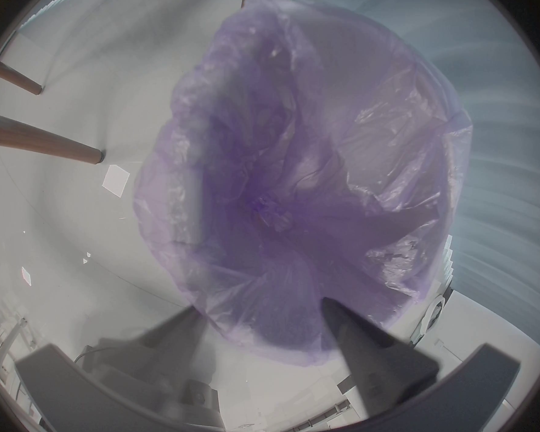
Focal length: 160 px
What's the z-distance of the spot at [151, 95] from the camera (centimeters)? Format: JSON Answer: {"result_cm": 19.6}
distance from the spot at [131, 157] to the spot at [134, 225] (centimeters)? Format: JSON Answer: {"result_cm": 13.8}
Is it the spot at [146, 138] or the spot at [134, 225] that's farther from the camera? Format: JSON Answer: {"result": "spot at [134, 225]"}
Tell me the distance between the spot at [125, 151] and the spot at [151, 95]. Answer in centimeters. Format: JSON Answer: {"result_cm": 11.2}
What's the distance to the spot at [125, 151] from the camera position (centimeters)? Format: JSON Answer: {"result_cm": 20.5}
